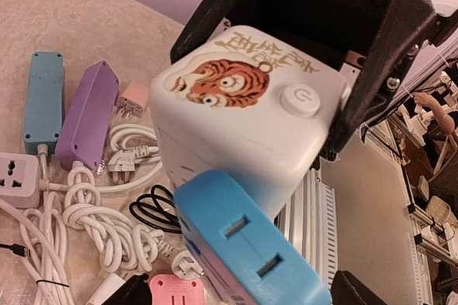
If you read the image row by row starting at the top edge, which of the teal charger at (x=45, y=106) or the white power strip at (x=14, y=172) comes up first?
The teal charger.
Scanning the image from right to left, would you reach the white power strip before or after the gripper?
After.
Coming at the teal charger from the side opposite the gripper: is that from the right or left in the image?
Left.
